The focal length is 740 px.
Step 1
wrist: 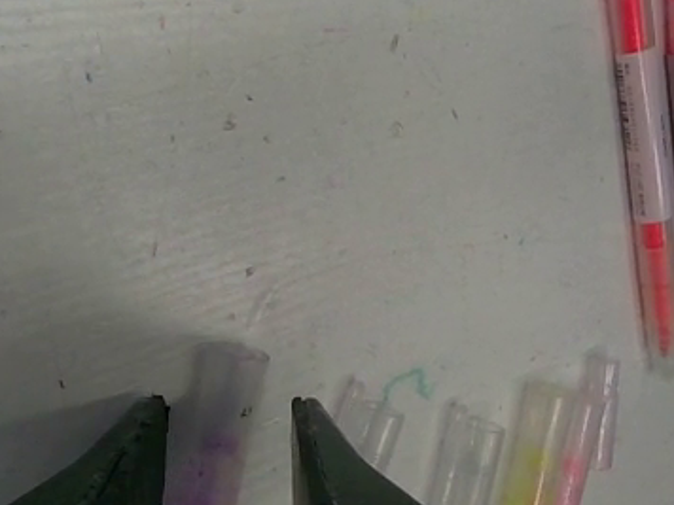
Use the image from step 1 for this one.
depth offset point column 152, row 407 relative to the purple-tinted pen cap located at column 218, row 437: -24 mm
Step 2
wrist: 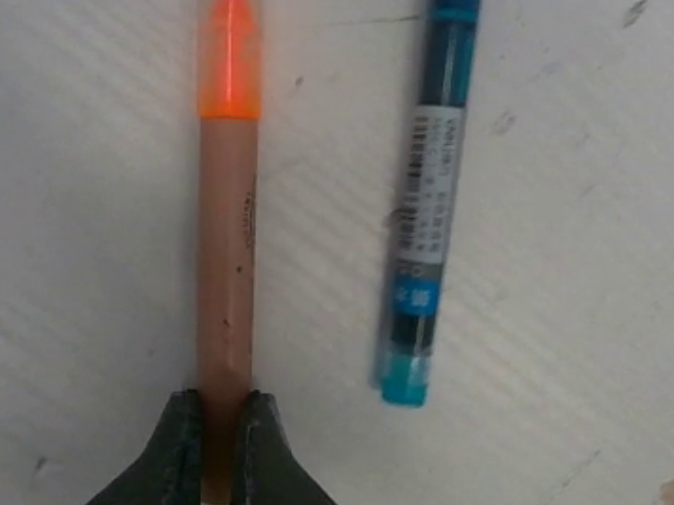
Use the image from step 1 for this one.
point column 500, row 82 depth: 186 mm
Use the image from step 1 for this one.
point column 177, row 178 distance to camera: 143 mm
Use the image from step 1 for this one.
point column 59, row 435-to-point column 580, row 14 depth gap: 60 mm
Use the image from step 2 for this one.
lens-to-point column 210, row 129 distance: 139 mm
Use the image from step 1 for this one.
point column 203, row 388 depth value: 153 mm
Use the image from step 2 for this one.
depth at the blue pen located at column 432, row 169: 144 mm
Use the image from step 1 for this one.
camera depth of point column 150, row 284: 143 mm
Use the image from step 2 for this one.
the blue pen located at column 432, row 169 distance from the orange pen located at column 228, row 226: 40 mm
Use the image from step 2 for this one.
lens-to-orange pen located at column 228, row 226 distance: 140 mm
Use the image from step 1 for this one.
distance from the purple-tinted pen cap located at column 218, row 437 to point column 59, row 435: 34 mm
